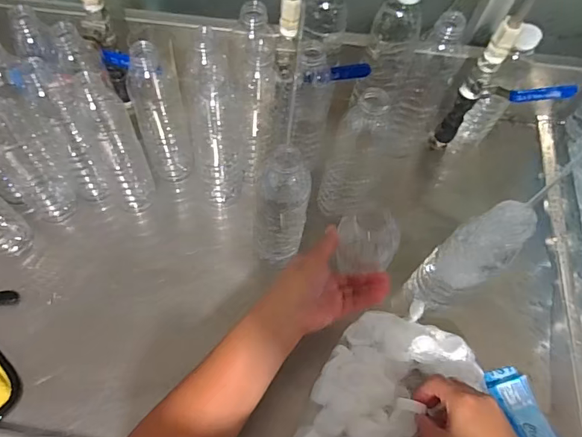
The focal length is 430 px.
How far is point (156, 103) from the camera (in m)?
0.536
